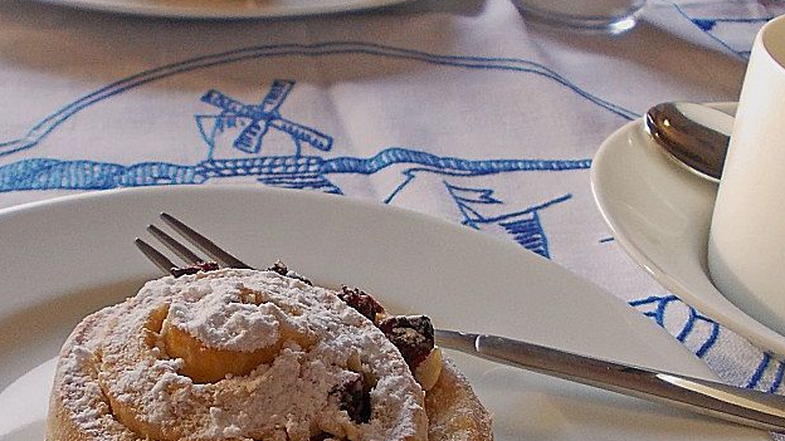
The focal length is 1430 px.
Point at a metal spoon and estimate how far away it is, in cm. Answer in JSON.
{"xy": [692, 135], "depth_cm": 34.3}
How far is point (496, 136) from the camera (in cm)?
43.2
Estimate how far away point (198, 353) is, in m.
0.26
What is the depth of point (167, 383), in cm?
26.1
